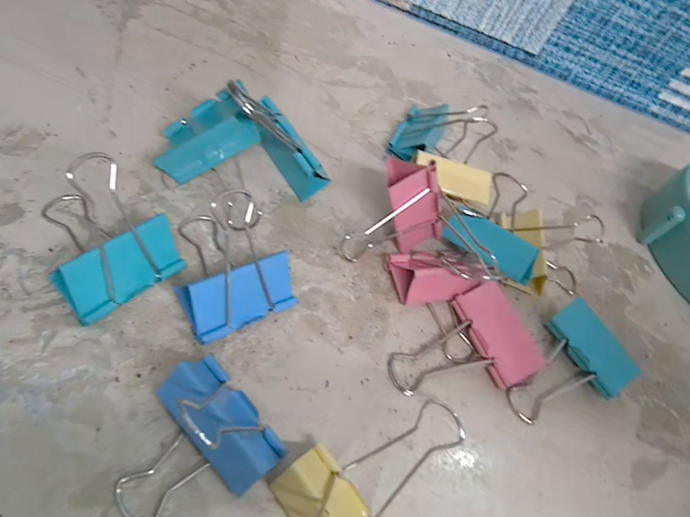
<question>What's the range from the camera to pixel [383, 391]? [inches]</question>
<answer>About 10.2 in.</answer>
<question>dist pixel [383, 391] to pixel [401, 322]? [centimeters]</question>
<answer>It's about 4.0 cm.</answer>
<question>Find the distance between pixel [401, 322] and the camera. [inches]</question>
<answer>Depth: 11.2 in.</answer>
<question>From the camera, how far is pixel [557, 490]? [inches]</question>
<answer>10.4 in or so.</answer>
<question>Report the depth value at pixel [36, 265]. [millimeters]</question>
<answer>It's 229 mm away.</answer>
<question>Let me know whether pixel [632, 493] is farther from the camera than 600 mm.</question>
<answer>Nope</answer>
